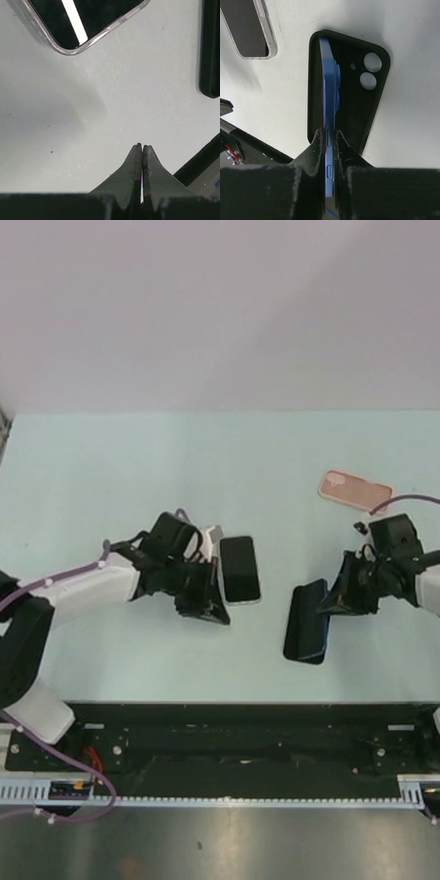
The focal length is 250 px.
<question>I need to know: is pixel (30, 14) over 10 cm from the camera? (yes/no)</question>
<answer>Yes.</answer>
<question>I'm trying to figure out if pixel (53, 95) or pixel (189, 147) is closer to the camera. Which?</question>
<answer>Pixel (53, 95).</answer>
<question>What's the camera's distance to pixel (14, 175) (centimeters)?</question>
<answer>16.6 cm.</answer>
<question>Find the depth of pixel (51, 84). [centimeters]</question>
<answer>15.4 cm.</answer>
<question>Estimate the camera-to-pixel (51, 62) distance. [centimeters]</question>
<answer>14.9 cm.</answer>
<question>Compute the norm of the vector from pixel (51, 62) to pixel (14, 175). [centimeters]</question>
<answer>7.6 cm.</answer>
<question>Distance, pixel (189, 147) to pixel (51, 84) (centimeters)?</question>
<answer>17.6 cm.</answer>
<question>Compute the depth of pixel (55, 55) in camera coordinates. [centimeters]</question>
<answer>14.8 cm.</answer>
